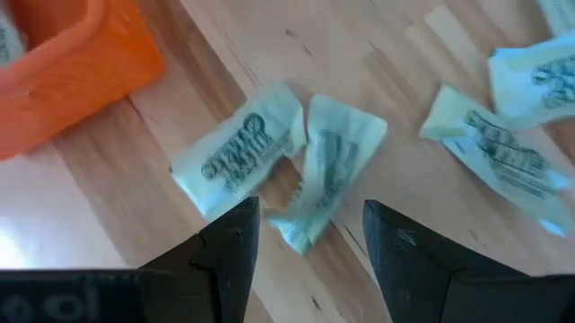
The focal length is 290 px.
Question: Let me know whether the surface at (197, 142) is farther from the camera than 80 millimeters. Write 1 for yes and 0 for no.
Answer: 1

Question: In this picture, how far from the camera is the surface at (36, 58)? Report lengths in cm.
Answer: Looks like 8.6 centimeters.

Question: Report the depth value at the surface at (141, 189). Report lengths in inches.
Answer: 5.2 inches from the camera.

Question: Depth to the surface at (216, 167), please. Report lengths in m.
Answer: About 0.123 meters from the camera.

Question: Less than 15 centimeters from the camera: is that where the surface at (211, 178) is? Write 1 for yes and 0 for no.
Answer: 1

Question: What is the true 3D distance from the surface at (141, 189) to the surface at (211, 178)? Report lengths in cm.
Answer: It comes to 3.6 centimeters.

